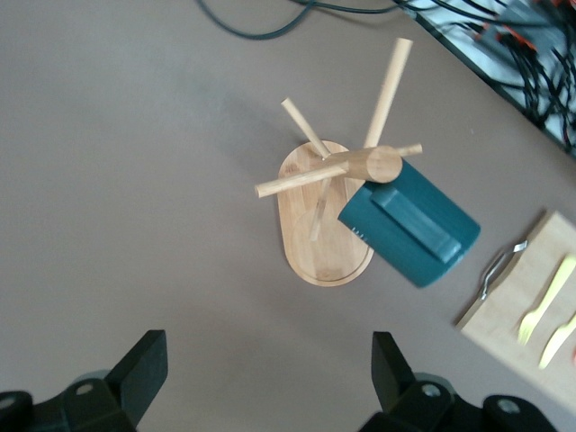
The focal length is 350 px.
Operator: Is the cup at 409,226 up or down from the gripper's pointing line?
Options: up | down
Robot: up
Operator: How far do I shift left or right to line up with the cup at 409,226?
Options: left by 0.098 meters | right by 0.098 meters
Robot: right by 0.098 meters
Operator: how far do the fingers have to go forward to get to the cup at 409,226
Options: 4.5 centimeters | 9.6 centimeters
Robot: 9.6 centimeters
